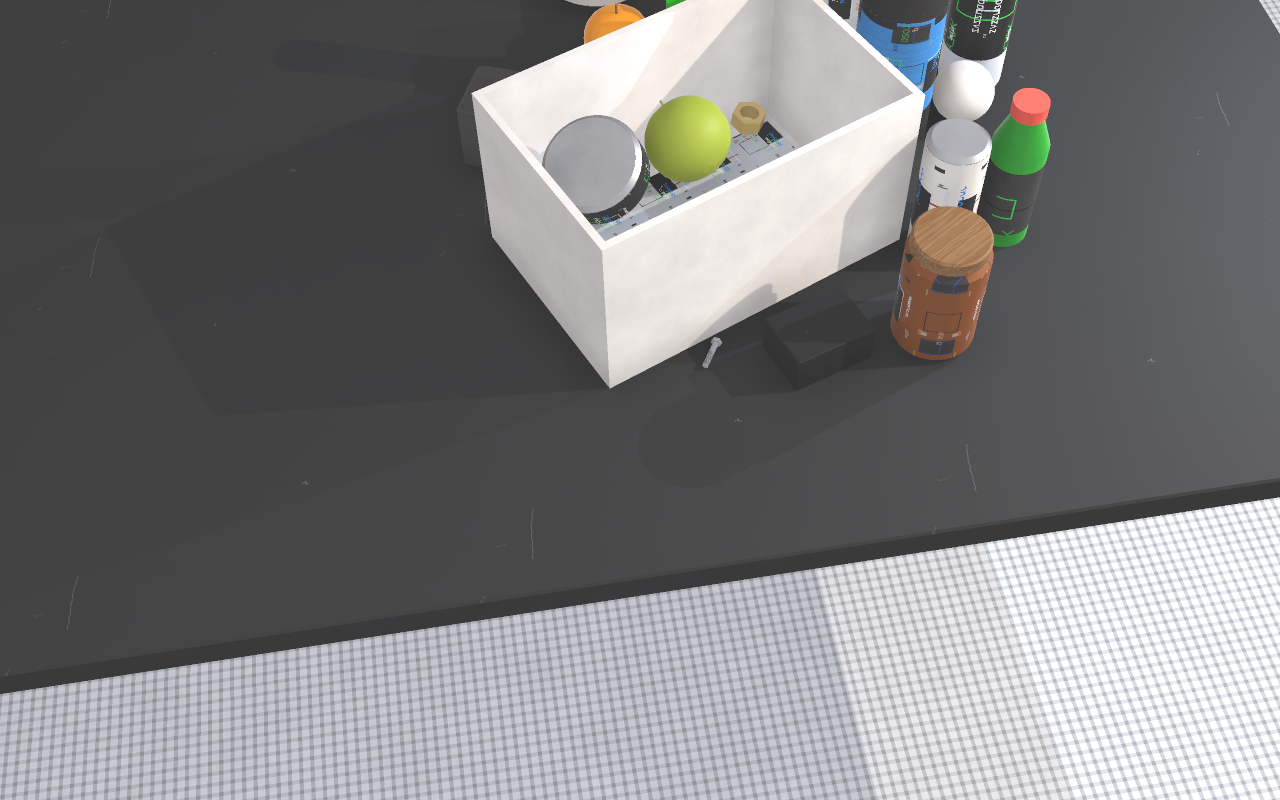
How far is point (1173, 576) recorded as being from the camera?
1.883 metres

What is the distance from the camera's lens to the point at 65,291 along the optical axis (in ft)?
4.320

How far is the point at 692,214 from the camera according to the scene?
113.8 cm

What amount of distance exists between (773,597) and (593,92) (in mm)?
809

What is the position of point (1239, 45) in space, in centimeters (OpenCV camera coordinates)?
(58.5, -34.6, 147.5)

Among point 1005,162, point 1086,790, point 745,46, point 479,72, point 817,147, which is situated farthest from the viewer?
point 1086,790

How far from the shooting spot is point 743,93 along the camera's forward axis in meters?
1.389

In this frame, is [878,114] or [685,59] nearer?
[878,114]

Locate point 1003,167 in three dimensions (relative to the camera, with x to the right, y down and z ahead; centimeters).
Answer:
(30.2, -19.3, 125.6)

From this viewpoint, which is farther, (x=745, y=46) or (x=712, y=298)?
(x=745, y=46)

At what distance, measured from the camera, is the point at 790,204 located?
1201 mm

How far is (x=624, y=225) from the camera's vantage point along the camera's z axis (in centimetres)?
124.8

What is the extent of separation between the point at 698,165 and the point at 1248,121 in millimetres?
556

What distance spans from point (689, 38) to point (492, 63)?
26.2 centimetres

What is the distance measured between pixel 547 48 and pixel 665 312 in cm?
40.8

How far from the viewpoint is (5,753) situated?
5.814 ft

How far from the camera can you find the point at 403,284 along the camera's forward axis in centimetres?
131.5

